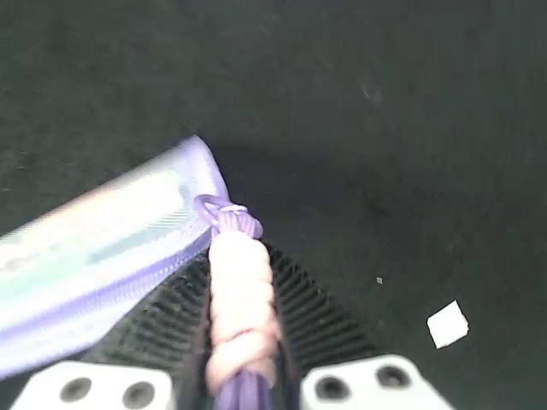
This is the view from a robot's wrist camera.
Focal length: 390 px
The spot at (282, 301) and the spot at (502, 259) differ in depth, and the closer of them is the spot at (282, 301).
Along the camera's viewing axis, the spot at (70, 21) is 0.216 metres out.
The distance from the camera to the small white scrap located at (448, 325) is 0.260 metres.
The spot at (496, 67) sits 0.238 metres from the camera.
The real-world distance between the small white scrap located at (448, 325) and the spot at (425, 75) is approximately 0.163 metres.
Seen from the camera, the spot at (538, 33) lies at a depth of 0.237 metres.
